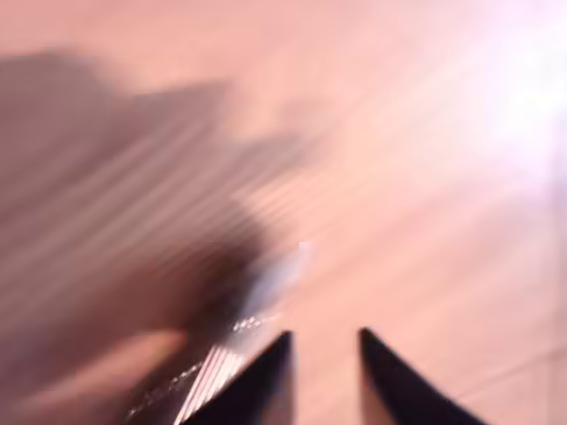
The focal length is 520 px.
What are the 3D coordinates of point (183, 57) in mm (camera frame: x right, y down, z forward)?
(-26, -40, 139)

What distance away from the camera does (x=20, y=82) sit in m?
0.123

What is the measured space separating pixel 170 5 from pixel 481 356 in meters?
0.191

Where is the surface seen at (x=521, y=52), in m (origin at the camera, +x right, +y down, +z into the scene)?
(0.090, -0.060, 0.198)

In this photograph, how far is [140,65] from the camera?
134 millimetres

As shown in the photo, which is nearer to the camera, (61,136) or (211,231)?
(61,136)

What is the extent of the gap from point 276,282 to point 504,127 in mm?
111

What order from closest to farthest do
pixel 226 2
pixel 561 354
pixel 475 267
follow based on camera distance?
pixel 226 2 → pixel 475 267 → pixel 561 354

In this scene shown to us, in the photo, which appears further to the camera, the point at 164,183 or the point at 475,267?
the point at 475,267

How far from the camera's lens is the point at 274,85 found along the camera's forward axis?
0.153m

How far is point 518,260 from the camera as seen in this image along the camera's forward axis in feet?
0.752

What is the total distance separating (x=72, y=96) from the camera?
5.07 inches

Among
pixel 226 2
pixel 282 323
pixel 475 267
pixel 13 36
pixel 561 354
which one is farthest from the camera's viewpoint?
pixel 561 354

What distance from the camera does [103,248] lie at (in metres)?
0.140

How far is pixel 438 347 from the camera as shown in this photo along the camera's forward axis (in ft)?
0.707

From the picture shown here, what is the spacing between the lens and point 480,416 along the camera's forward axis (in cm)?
24.1

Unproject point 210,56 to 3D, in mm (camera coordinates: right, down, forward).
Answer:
(-19, -41, 142)

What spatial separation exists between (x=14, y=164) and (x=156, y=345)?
61 millimetres

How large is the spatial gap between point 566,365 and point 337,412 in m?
0.150

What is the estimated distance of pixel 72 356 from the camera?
14.2cm

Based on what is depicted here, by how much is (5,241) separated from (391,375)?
0.094 metres

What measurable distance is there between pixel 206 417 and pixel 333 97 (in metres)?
0.106

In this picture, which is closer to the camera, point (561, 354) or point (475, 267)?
point (475, 267)
